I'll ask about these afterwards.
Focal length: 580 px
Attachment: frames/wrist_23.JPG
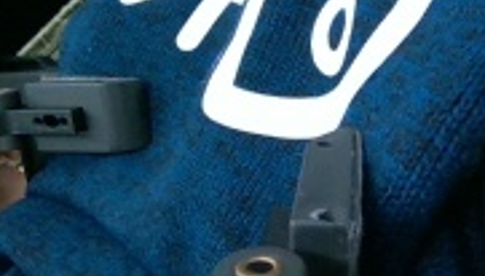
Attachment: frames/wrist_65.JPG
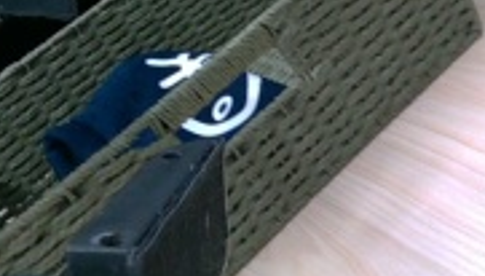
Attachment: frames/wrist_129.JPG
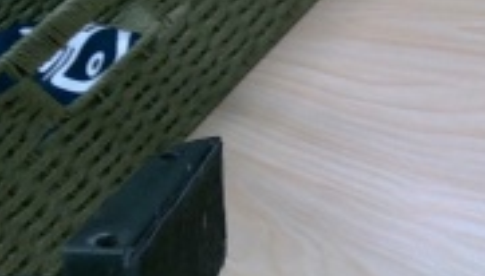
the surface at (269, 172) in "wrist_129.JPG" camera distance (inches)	14
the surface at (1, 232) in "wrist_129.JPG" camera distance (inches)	15
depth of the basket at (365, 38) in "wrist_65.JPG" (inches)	15
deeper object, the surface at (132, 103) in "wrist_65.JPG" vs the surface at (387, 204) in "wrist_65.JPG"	surface at (132, 103) in "wrist_65.JPG"
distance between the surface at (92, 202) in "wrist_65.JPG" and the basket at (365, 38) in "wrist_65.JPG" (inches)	8
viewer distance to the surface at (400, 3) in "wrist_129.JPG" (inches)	16
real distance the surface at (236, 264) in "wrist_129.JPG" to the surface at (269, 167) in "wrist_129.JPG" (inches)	3
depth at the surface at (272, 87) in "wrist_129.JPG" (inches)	16
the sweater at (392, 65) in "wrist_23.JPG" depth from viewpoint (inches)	4
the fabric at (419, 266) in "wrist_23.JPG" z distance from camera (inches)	3
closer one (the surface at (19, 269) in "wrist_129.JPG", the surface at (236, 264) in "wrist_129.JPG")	surface at (236, 264) in "wrist_129.JPG"
